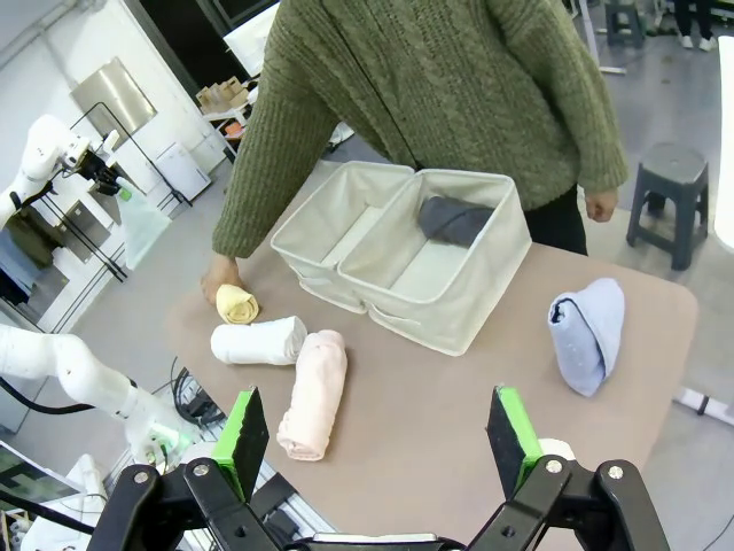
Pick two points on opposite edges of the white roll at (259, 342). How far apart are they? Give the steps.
Physical span ≈ 7.7 cm
Opposite edges: (259, 324), (259, 363)
Span in pixels = 363 - 324 = 39 px
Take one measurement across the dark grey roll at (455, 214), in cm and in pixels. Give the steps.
Physical span ≈ 8.6 cm
Opposite edges: (449, 242), (459, 199)
Span in pixels = sqrt((459 - 449)^2 + (242 - 199)^2) = 44 px
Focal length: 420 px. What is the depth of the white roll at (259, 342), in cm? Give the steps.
Distance = focal length * physical span / span in pixels = 420 * 7.7 / 39 = 82.9 cm
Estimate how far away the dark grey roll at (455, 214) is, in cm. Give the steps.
Distance = focal length * physical span / span in pixels = 420 * 8.6 / 44 = 82.1 cm
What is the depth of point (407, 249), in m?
0.819
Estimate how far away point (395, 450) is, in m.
0.601
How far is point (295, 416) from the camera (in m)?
0.620
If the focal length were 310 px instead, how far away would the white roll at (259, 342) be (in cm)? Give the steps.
Distance = focal length * physical span / span in pixels = 310 * 7.7 / 39 = 61.2 cm
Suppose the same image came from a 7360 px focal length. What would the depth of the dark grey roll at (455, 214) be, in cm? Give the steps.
Distance = focal length * physical span / span in pixels = 7360 * 8.6 / 44 = 1438.5 cm
